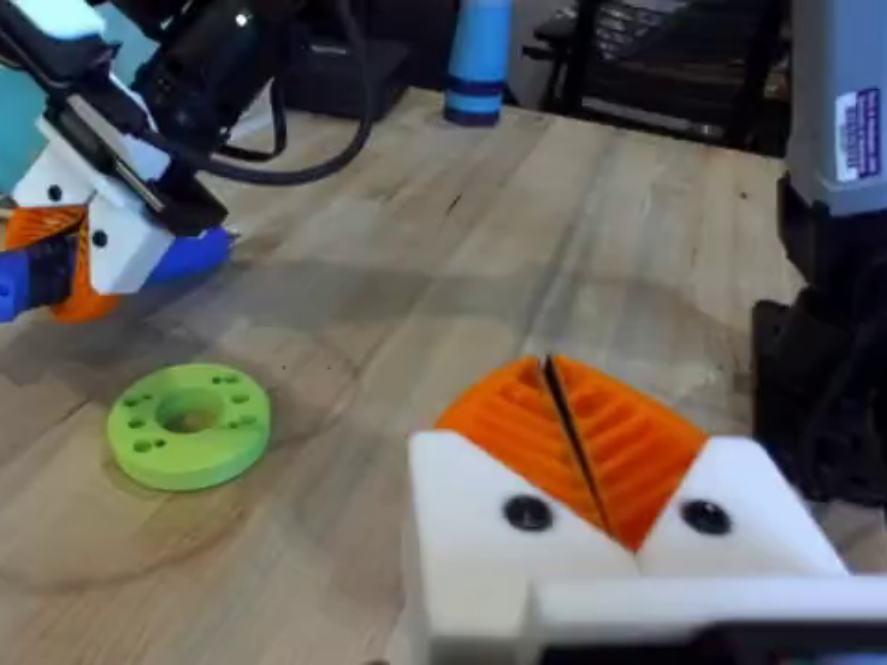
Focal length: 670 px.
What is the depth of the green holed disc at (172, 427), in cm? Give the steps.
Physical size ≈ 8.9 cm
Edge pixels: (108, 427), (268, 427)
Apparent size = 268 - 108 = 160 px
Distance from the camera = focal length · physical size / apparent size = 670 · 8.9 / 160 = 37.3 cm
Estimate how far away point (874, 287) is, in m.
0.374
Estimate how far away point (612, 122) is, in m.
1.710
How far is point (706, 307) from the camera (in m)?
0.555
